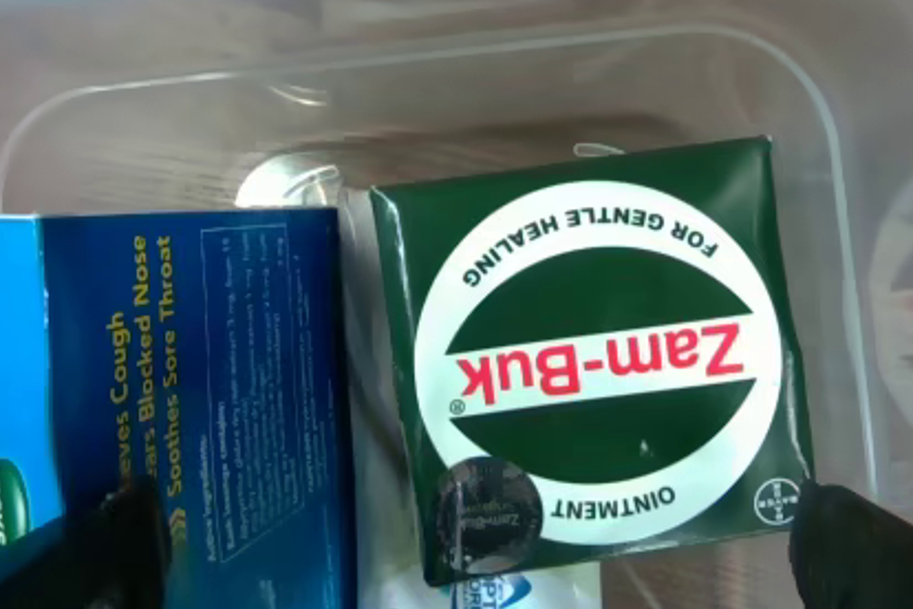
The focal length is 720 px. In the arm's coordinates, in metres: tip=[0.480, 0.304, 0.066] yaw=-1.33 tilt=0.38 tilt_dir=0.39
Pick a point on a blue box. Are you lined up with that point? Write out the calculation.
Blue box: pixel (122, 343)
Spot straight below the gripper: (500, 479)
Gap right in the image ~ -0.044 m
Gap up in the image ~ 0.024 m
Image right, in the arm's axes = (cos(yaw), sin(yaw)) = (cos(-1.33), sin(-1.33)) = (0.238, -0.971)
Image up, in the arm's axes = (-sin(yaw), cos(yaw)) = (0.971, 0.238)
Move = gap right * image right + gap up * image up = -0.044 * (0.238, -0.971) + 0.024 * (0.971, 0.238) = (0.013, 0.048) m
New position = tip + move = (0.480, 0.304) + (0.013, 0.048) = (0.493, 0.352) m
Length of the move = sqrt(0.013**2 + 0.048**2) = 0.050 m
Lined up (within 0.02 m)? 0.050 >= 0.02, so no
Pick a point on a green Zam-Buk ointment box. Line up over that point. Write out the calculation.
Green Zam-Buk ointment box: pixel (598, 360)
Spot straight below the gripper: (500, 479)
Gap right in the image ~ 0.015 m
Gap up in the image ~ 0.018 m
Image right, in the arm's axes = (cos(yaw), sin(yaw)) = (cos(-1.33), sin(-1.33)) = (0.238, -0.971)
Image up, in the arm's axes = (-sin(yaw), cos(yaw)) = (0.971, 0.238)
Move = gap right * image right + gap up * image up = 0.015 * (0.238, -0.971) + 0.018 * (0.971, 0.238) = (0.021, -0.010) m
New position = tip + move = (0.480, 0.304) + (0.021, -0.010) = (0.501, 0.294) m
Length of the move = sqrt(0.021**2 + (-0.010)**2) = 0.023 m
Lined up to begin with (within 0.02 m)? 0.023 >= 0.02, so no
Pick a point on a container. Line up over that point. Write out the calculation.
Container: pixel (514, 12)
Spot straight below the gripper: (500, 479)
Gap right in the image ~ -0.001 m
Gap up in the image ~ 0.086 m
Image right, in the arm's axes = (cos(yaw), sin(yaw)) = (cos(-1.33), sin(-1.33)) = (0.238, -0.971)
Image up, in the arm's axes = (-sin(yaw), cos(yaw)) = (0.971, 0.238)
Move = gap right * image right + gap up * image up = -0.001 * (0.238, -0.971) + 0.086 * (0.971, 0.238) = (0.083, 0.021) m
New position = tip + move = (0.480, 0.304) + (0.083, 0.021) = (0.563, 0.325) m
Length of the move = sqrt(0.083**2 + 0.021**2) = 0.086 m
Lined up to begin with (within 0.02 m)? 0.086 >= 0.02, so no
